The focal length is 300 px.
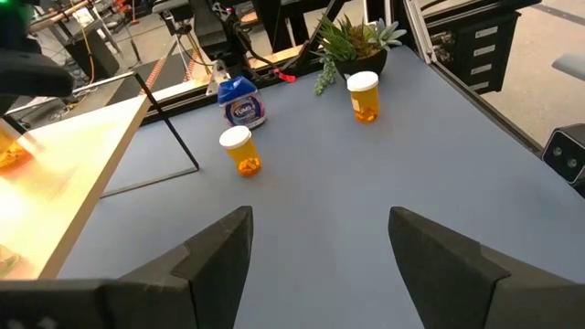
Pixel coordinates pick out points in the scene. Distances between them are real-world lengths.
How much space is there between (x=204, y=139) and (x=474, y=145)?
1.448 feet

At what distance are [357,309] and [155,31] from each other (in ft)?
16.644

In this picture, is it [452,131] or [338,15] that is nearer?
[452,131]

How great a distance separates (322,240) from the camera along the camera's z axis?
0.331 m

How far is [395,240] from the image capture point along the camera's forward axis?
3.91 inches

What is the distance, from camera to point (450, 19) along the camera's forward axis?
1.989ft

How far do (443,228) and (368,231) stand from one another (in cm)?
24.9

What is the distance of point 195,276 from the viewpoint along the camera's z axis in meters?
0.058

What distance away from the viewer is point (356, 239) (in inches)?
12.62

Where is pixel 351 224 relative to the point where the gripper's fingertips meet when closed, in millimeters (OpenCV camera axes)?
(54, 46, 227)

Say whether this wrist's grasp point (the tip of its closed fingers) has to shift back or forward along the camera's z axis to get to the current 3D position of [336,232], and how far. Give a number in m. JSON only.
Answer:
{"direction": "forward", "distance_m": 0.224}

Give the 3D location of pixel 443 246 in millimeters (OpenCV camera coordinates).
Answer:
(37, 20, 74)

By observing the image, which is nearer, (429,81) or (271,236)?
(271,236)

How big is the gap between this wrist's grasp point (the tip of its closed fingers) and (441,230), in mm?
41

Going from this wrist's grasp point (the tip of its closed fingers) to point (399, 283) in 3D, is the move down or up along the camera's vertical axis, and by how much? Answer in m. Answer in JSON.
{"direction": "down", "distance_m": 0.090}

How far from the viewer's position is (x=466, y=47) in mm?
642

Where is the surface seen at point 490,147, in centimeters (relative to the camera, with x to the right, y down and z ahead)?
(24.0, -2.4, 36.1)

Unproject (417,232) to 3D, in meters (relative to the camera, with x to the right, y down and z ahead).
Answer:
(0.035, 0.019, 0.085)

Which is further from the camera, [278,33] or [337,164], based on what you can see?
[278,33]

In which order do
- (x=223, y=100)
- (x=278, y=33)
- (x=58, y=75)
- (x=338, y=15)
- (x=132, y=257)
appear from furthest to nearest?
(x=278, y=33)
(x=338, y=15)
(x=223, y=100)
(x=132, y=257)
(x=58, y=75)

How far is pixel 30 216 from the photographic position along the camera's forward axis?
0.261m

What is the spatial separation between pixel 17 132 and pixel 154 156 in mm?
195

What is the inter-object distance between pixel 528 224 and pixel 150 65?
12.345 feet

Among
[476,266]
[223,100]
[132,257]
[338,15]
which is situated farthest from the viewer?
[338,15]

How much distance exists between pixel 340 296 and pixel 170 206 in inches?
11.37

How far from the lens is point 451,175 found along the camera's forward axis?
1.139ft

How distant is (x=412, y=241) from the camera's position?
8.8cm
